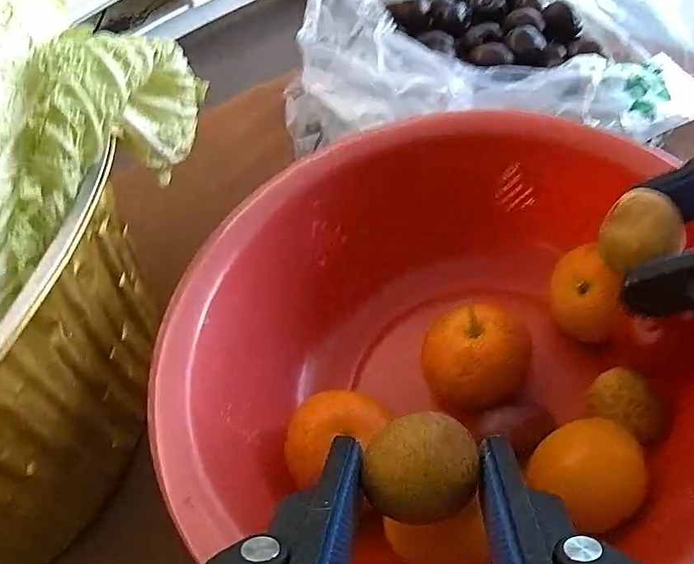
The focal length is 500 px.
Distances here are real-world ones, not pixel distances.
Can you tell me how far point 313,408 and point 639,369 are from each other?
10.3cm

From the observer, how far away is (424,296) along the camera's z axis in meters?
0.205

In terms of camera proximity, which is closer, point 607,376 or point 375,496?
point 375,496

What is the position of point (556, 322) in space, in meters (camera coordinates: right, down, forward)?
(0.076, 0.014, 0.173)

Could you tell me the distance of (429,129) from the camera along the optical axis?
0.191 meters

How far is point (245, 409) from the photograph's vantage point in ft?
0.515

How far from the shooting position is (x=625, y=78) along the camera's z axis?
0.183 m

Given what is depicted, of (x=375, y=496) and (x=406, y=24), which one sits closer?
(x=375, y=496)

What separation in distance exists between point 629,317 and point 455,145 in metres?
0.094

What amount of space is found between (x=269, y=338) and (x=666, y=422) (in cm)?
13.8

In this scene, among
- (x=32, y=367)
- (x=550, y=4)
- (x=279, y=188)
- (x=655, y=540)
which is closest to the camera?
(x=655, y=540)

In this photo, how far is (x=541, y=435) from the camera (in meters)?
0.146

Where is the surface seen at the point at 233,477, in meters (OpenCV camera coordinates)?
(-0.033, 0.053, 0.130)

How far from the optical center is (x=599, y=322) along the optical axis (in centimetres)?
15.7

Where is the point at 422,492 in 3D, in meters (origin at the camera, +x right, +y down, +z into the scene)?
(0.015, 0.045, 0.100)

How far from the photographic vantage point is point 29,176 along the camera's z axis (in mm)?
144

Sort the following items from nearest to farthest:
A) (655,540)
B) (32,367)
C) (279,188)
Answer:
1. (655,540)
2. (32,367)
3. (279,188)

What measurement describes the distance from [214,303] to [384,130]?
9.4cm

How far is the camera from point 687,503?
102 millimetres

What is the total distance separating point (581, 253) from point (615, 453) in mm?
75

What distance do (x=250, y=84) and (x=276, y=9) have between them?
721 mm

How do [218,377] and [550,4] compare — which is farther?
[550,4]

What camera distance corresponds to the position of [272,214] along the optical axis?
183 mm
